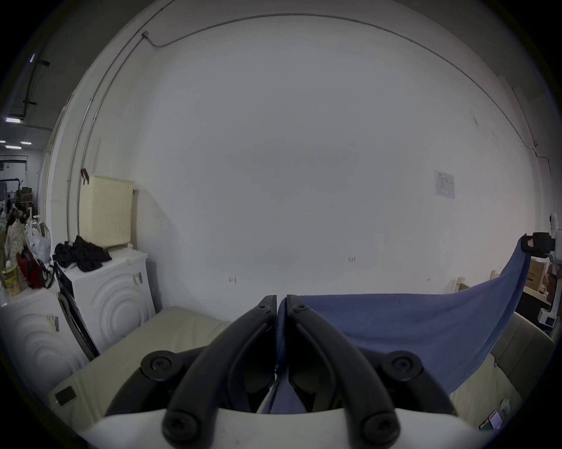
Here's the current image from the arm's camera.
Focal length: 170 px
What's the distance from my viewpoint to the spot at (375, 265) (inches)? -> Somewhere near 31.9 inches.
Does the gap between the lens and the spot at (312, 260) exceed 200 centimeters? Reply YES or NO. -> NO
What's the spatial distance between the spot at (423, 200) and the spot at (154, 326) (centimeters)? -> It comes to 171.0 centimeters.
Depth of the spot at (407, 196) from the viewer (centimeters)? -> It's roughly 76.5 centimeters from the lens.
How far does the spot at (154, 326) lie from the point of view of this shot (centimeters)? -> Somewhere near 63.1 centimeters.
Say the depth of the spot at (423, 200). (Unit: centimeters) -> Looks like 75.3 centimeters.
